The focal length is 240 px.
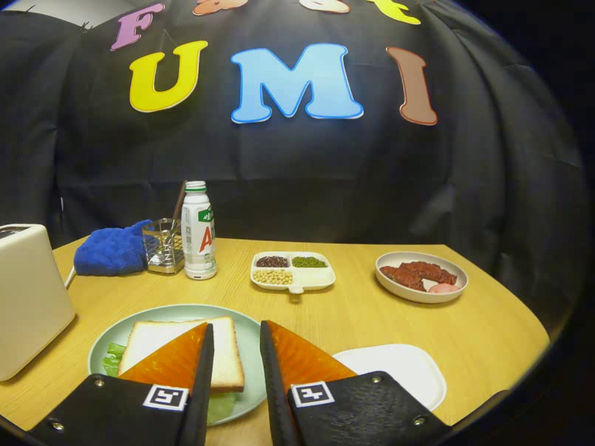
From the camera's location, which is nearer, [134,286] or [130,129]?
[134,286]

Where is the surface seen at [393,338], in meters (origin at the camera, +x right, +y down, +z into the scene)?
(0.141, 0.173, 0.277)

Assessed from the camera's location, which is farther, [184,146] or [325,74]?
[184,146]

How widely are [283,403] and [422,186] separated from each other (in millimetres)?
721

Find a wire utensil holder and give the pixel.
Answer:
(162, 245)

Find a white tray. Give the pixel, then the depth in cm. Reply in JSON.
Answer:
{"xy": [397, 369], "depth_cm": 20.7}

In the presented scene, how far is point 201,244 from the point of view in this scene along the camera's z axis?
413mm

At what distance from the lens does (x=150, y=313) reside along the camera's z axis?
9.60 inches

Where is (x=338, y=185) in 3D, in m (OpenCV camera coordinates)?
(0.113, -0.114, 0.642)

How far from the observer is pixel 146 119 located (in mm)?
607

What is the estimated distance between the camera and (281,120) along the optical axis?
598 mm

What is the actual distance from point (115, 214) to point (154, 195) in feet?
0.658

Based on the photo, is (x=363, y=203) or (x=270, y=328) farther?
(x=363, y=203)

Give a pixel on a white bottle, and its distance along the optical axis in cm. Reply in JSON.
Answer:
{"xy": [199, 233], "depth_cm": 40.7}

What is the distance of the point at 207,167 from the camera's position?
2.100 feet

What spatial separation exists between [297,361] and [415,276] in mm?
410

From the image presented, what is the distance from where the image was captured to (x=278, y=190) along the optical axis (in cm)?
64.8

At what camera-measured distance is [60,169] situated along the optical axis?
24.92 inches

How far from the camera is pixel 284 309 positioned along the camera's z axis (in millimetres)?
353

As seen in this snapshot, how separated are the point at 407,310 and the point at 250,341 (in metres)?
0.256

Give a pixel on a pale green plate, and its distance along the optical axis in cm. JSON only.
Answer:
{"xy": [171, 310], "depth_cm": 26.5}

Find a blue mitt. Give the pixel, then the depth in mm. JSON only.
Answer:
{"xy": [115, 252], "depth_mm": 371}
